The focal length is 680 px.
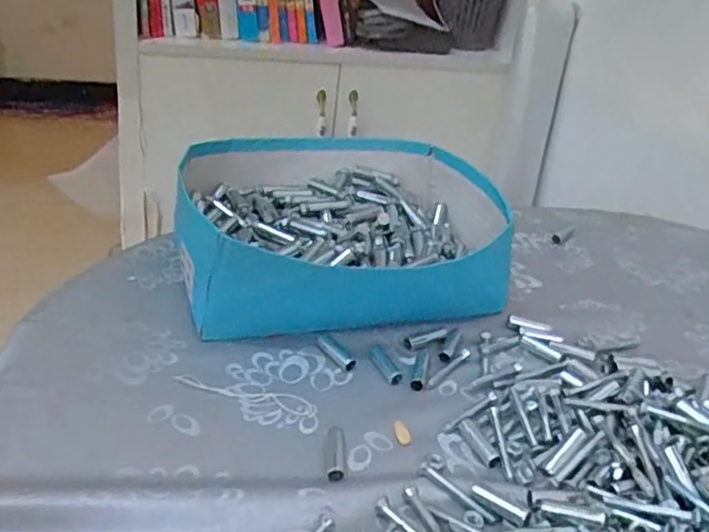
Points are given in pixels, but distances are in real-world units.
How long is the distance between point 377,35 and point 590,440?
1.024m

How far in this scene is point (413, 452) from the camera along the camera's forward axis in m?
0.471

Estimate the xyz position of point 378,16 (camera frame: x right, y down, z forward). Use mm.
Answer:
(46, -477, 1304)

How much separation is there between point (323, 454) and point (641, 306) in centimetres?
39.3

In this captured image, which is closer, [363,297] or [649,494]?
[649,494]

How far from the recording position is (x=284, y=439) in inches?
18.46

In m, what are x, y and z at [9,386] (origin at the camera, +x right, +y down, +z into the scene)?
(-0.244, 0.085, 0.482)

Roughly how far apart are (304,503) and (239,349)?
162 millimetres

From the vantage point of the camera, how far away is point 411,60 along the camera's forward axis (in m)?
1.356

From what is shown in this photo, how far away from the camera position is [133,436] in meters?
0.453

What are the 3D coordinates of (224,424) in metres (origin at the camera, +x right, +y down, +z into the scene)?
(-0.090, 0.110, 0.475)

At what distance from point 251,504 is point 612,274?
0.484 meters

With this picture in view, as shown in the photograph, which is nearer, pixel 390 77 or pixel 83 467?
pixel 83 467

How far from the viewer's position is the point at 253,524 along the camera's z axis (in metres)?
0.401

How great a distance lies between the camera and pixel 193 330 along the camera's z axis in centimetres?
55.1

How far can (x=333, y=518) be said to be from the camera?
41.3 cm

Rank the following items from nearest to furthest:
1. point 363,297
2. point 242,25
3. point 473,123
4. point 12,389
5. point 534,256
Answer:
point 12,389 → point 363,297 → point 534,256 → point 242,25 → point 473,123

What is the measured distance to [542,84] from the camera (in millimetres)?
1371

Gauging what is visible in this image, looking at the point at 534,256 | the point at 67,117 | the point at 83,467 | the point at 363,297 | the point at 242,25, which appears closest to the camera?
the point at 83,467

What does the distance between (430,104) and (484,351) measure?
2.953ft

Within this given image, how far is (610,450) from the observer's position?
1.554 ft

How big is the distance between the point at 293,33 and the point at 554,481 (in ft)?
3.631

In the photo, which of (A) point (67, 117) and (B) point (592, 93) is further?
(A) point (67, 117)
